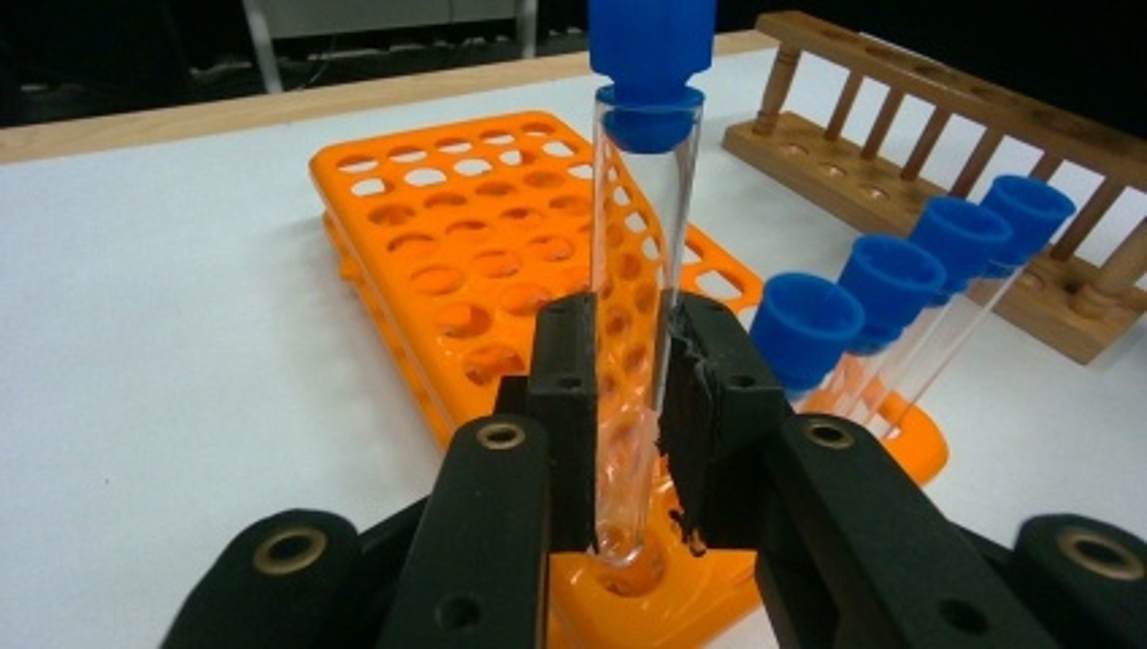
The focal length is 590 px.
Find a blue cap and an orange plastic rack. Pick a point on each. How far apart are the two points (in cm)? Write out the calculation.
Blue cap: at (894, 274), depth: about 10.9 cm
Orange plastic rack: at (461, 209), depth: about 24.0 cm
Difference in the image plane: about 11.2 cm
Depth difference = 24.0 - 10.9 = 13.1 cm
Straight-line distance = sqrt(difference in the image plane^2 + depth difference^2) = sqrt(11.2^2 + 13.1^2) = 17.2 cm
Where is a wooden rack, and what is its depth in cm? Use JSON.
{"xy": [1072, 304], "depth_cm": 27.9}
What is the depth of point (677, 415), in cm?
8.8
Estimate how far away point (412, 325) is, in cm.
18.5
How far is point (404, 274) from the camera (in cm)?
20.2
